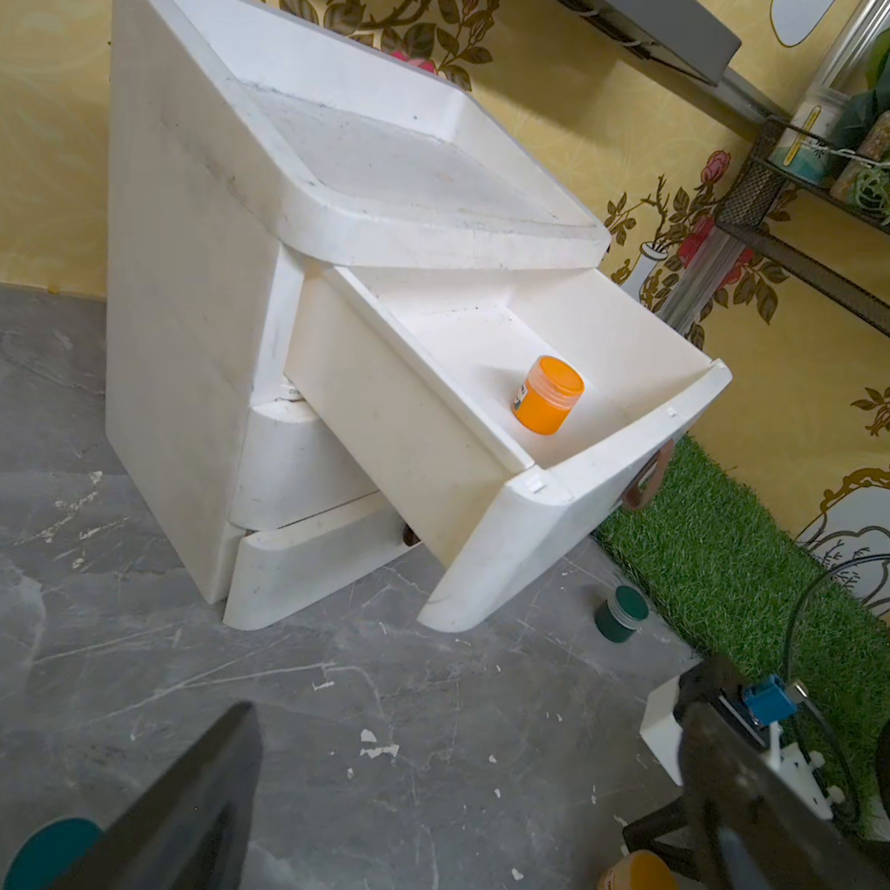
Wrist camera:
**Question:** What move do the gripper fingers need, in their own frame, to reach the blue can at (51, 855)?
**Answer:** left by 15.8 cm; down by 13.6 cm; forward by 4.8 cm

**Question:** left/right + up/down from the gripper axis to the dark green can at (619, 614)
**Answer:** right by 13.2 cm; down by 23.1 cm

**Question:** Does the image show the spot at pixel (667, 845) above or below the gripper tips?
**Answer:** below

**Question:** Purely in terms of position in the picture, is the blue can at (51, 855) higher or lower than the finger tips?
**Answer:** lower

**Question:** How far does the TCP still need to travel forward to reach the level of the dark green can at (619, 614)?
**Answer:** 26.4 cm

